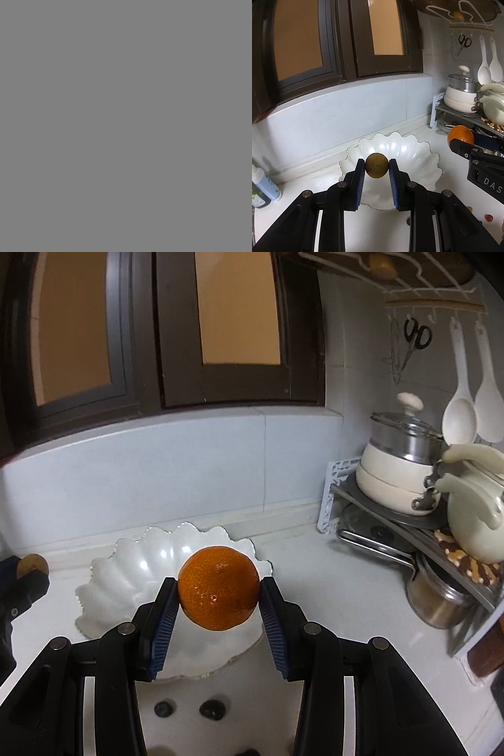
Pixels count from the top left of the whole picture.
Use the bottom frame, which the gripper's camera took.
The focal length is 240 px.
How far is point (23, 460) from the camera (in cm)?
31.5
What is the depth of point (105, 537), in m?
0.436
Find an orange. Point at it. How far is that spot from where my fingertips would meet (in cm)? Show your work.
Where the fingertips would meet: at (221, 584), depth ≈ 12.9 cm
Orange: at (218, 587), depth ≈ 10.7 cm
Ahead = object depth - fingertip depth = 10.7 - 12.9 = -2.2 cm
Right of the fingertips ≈ -0.1 cm
Down from the fingertips ≈ -0.5 cm
Distance = √(ahead² + right² + down²) = √((-2.2)² + (-0.1)² + (-0.5)²) = 2.3 cm
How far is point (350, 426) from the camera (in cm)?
43.8
